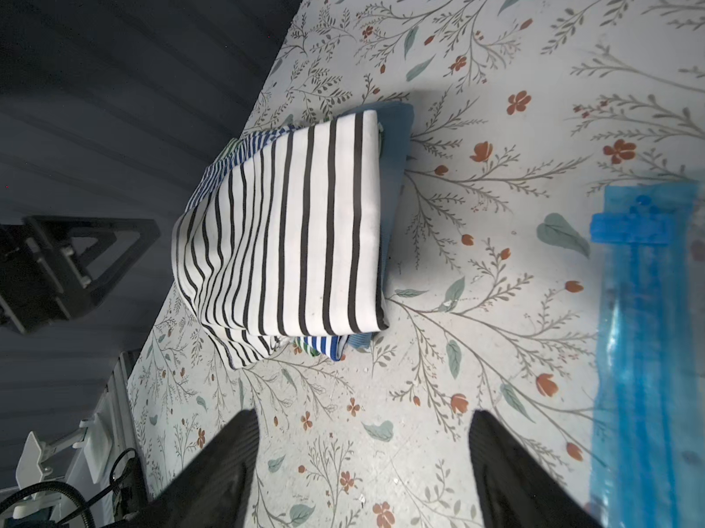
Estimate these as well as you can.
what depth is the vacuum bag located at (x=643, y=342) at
Roughly 14.0 centimeters from the viewpoint.
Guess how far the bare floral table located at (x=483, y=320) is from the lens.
Roughly 19.4 centimeters from the viewpoint.
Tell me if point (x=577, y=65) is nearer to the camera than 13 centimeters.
No.
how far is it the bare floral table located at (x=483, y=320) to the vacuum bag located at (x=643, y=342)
7.8 centimeters
